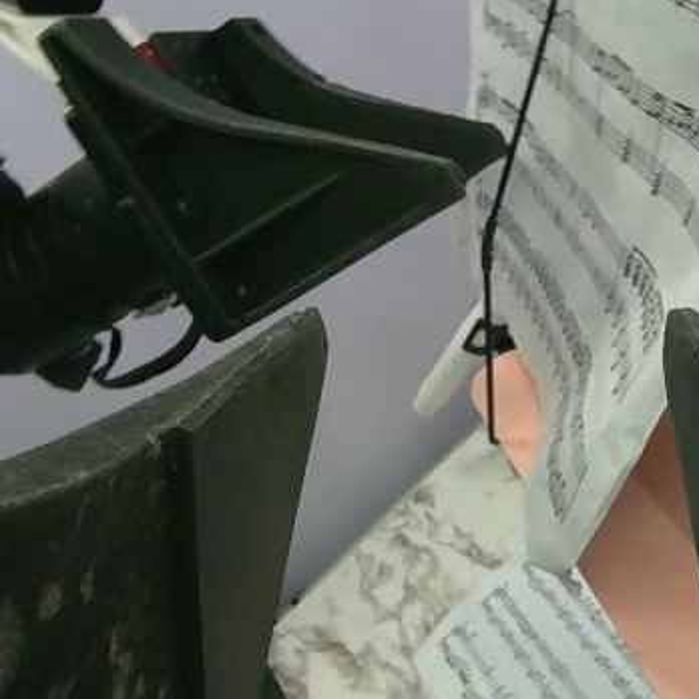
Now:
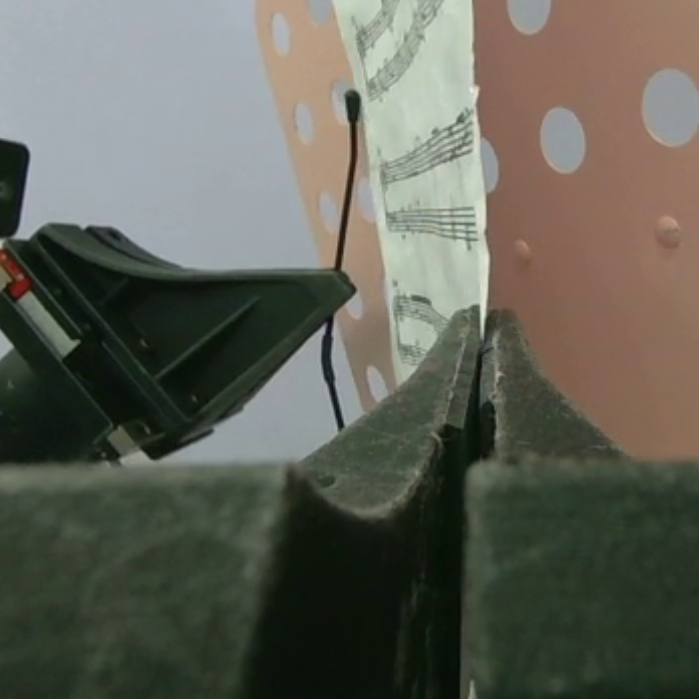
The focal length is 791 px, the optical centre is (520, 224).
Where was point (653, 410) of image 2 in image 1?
out of view
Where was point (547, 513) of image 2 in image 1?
on the gripper
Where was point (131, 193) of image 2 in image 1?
out of view
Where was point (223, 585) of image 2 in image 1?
on the gripper
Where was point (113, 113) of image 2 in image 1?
out of view
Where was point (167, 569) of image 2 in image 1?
on the gripper
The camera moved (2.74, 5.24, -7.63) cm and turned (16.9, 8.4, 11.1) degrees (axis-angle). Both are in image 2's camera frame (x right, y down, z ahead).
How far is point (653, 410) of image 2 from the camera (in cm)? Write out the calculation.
In image 1: out of view, so can't triangulate
Depth ≈ 23.5 cm
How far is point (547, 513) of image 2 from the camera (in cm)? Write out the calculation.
In image 1: it moves with the camera, so can't triangulate
Depth ≈ 3.2 cm
